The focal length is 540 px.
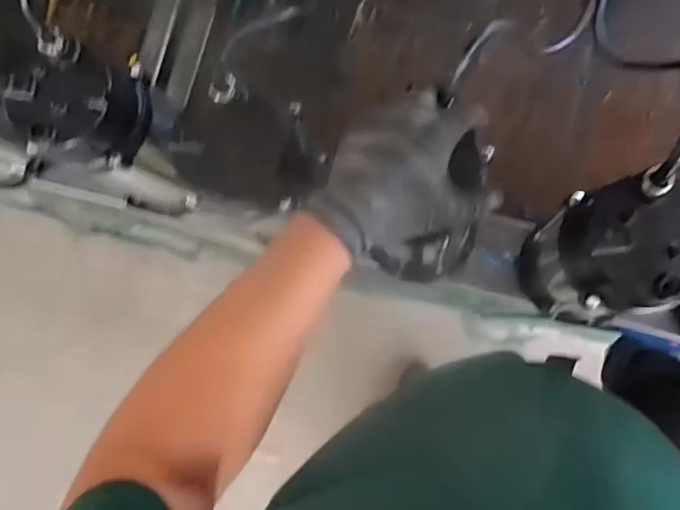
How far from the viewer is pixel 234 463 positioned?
16.14 inches

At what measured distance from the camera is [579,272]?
1.607 ft

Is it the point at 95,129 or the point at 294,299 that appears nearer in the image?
the point at 294,299

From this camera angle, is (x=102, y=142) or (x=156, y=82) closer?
(x=102, y=142)

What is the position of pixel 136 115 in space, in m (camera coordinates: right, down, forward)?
(-0.207, -0.142, 0.557)

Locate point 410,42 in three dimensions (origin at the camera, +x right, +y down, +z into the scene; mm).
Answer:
(99, -296, 746)

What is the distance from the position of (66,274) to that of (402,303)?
1.00m

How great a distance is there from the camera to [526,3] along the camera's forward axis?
0.73 meters

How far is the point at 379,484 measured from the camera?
0.32 metres

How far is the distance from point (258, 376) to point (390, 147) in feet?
0.66

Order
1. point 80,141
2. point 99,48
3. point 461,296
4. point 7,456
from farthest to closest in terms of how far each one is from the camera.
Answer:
point 7,456 > point 461,296 > point 99,48 > point 80,141

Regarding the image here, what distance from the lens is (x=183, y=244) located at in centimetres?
155.3

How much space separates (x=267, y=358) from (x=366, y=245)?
0.376 feet

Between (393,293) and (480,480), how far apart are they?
110.3 centimetres

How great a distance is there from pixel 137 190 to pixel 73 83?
217 mm

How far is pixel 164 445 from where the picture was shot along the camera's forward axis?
37.9cm

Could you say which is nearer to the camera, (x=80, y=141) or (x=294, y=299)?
(x=294, y=299)

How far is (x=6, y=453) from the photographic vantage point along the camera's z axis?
2.11 m

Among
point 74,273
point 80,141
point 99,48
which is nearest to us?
point 80,141

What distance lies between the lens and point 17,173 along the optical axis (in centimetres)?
77.0

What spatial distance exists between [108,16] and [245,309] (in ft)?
2.17

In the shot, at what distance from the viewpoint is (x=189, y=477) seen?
385 millimetres

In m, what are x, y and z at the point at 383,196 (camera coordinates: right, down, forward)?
(0.033, -0.044, 0.406)
